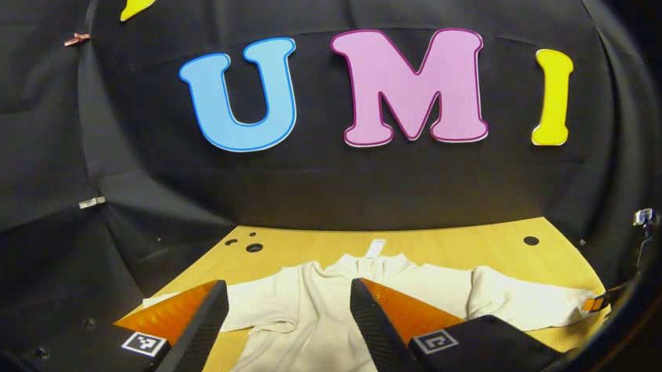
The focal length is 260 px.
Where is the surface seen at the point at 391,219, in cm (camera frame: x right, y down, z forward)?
(17.7, 11.2, 71.9)

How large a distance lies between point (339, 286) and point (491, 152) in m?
0.53

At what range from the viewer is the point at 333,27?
1.531 feet

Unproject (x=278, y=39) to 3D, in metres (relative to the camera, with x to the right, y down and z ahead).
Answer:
(-0.107, -0.389, 0.489)

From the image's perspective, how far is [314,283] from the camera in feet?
1.75

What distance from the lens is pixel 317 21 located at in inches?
18.22

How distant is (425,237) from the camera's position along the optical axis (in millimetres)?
699

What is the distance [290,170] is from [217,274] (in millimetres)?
380

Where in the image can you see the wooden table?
[453, 247]

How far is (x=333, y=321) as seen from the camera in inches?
16.00

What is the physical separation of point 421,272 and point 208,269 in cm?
55.7

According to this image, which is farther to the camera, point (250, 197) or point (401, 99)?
point (250, 197)

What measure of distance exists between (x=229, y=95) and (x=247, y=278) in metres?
0.54

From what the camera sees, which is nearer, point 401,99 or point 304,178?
point 401,99

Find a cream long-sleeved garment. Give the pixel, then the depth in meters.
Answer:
[304,343], 0.364 meters

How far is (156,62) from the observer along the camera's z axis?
52.9 centimetres

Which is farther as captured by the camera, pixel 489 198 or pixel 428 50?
pixel 489 198

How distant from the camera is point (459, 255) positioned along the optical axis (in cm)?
59.3

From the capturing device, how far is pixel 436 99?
1.698 ft
